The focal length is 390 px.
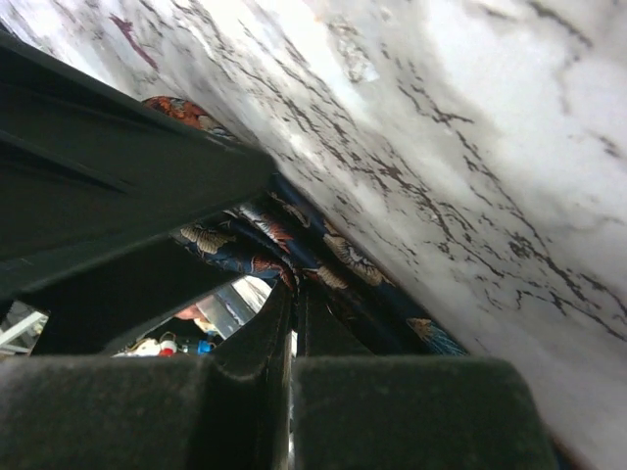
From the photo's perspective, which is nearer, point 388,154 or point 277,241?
point 388,154

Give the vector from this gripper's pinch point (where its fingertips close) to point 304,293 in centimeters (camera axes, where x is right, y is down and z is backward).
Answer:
(0.2, -0.2, 2.5)

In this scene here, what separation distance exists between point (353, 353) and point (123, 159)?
3.22 inches

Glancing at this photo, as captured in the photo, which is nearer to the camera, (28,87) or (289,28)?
(289,28)

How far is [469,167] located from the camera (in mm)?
61

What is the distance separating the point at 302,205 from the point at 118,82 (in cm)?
14.2

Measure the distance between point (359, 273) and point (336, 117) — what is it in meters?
0.048

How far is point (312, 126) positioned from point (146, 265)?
0.333 ft

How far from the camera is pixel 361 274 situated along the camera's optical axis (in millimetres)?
110

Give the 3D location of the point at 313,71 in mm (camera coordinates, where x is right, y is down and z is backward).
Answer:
(0, -32, -74)

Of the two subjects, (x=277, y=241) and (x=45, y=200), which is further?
(x=277, y=241)

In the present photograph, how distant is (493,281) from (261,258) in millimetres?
82

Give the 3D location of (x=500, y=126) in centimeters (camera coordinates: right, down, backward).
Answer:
(2.5, -1.5, -5.2)

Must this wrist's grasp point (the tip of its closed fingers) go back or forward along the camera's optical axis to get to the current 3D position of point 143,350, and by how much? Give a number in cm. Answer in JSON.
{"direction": "forward", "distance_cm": 75.4}

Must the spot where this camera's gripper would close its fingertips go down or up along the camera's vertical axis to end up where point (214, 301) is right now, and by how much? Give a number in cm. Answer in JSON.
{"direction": "down", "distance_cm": 6.3}

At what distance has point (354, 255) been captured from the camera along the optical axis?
0.108 metres

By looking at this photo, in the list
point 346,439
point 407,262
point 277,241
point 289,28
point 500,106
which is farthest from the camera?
point 277,241

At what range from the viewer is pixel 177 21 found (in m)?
0.103

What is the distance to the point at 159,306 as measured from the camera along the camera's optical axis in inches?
5.79

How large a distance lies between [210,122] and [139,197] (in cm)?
4.0

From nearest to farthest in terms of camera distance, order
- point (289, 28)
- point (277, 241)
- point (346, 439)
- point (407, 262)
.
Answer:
point (346, 439)
point (289, 28)
point (407, 262)
point (277, 241)

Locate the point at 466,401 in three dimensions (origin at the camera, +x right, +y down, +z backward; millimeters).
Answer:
(12, 14, -32)

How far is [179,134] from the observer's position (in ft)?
0.371

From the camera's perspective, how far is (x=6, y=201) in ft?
0.311

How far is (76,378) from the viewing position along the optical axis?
0.109 feet

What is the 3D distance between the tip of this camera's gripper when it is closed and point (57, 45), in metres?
0.244

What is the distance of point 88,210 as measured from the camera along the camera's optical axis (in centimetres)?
10.0
